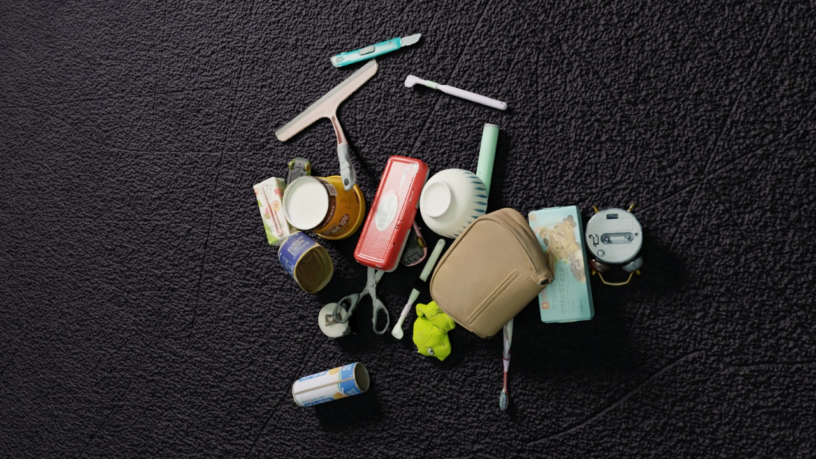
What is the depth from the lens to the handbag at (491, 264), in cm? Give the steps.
Edge pixels: (446, 314), (533, 231)
Physical span parallel to the image plane ≈ 18.5 cm
Span in pixels = sqrt((533 - 446)^2 + (314 - 231)^2) = 120 px
Focal length ≈ 580 px
Depth = focal length * physical span / span in pixels = 580 * 18.5 / 120 = 89.4 cm
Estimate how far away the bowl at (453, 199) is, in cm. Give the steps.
Edge pixels: (454, 168), (454, 238)
Physical span parallel to the image plane ≈ 11.5 cm
Span in pixels = 238 - 168 = 70 px
Depth = focal length * physical span / span in pixels = 580 * 11.5 / 70 = 95.3 cm
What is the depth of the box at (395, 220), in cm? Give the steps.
Edge pixels: (411, 157), (372, 268)
Physical span parallel to the image plane ≈ 20.2 cm
Span in pixels = sqrt((411 - 372)^2 + (268 - 157)^2) = 118 px
Depth = focal length * physical span / span in pixels = 580 * 20.2 / 118 = 99.3 cm
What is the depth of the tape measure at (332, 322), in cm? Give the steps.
Edge pixels: (334, 302), (334, 338)
Physical span parallel to the image plane ≈ 6.5 cm
Span in pixels = 338 - 302 = 36 px
Depth = focal length * physical span / span in pixels = 580 * 6.5 / 36 = 104.7 cm
